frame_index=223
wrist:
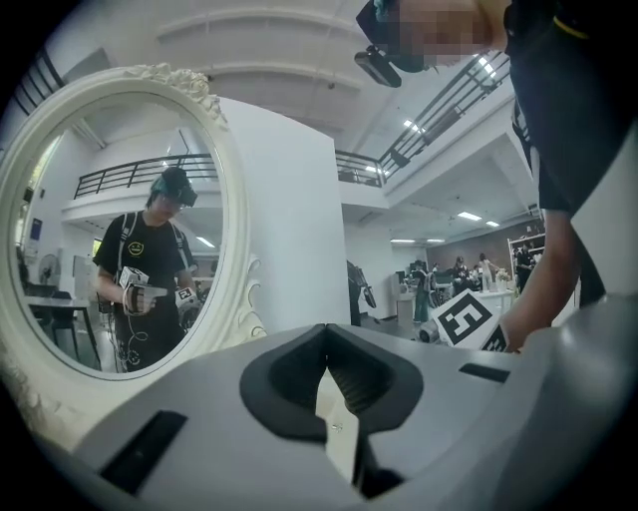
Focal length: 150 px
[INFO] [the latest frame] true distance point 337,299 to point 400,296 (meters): 3.86
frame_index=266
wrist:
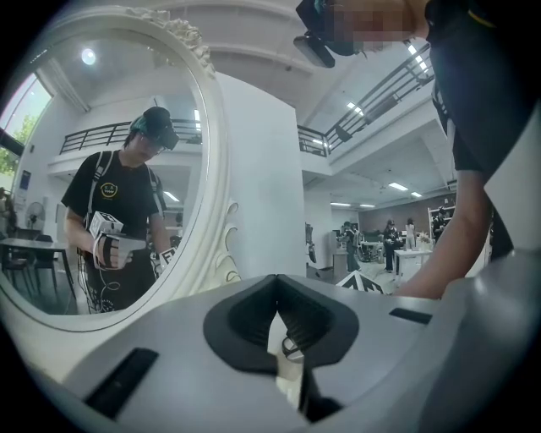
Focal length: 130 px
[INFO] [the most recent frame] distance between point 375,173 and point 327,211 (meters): 1.98
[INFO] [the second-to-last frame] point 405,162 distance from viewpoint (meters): 2.77
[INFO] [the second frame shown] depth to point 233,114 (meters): 0.60
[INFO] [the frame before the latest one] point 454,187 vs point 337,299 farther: point 454,187
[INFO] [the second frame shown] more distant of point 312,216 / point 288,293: point 312,216
